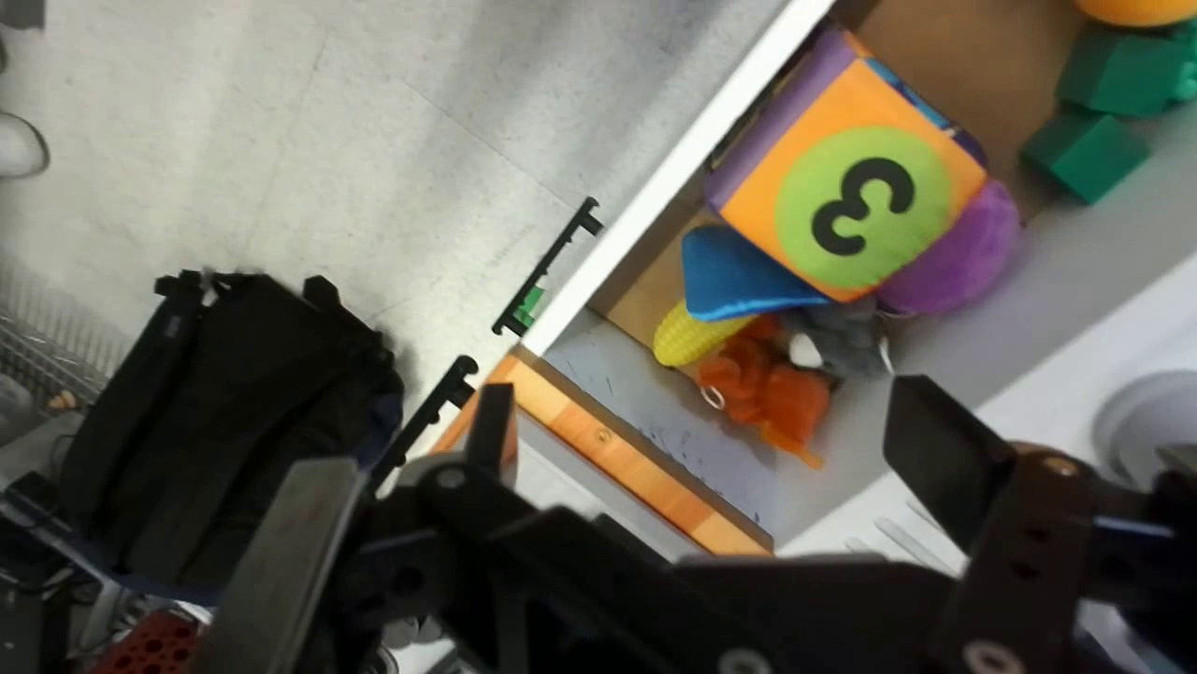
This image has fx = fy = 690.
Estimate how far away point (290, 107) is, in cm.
91.9
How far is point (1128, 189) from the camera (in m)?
0.28
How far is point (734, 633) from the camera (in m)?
0.07
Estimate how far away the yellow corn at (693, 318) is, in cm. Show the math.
True size ≈ 3.5 cm
Edges: (679, 300), (716, 349)
Apparent size = √((716 − 679)² + (349 − 300)²) = 61 px
Depth = focal length × true size / apparent size = 690 × 3.5 / 61 = 39.6 cm
